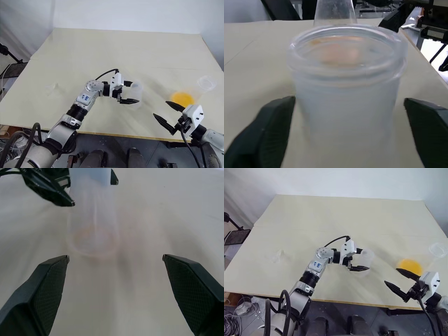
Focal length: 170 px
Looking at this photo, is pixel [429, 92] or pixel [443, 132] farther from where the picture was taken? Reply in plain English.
Pixel [429, 92], it's more distant.
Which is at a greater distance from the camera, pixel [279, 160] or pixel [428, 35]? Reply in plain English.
Pixel [428, 35] lies farther out.
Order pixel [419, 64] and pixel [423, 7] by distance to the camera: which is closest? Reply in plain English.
Pixel [423, 7] is closer.
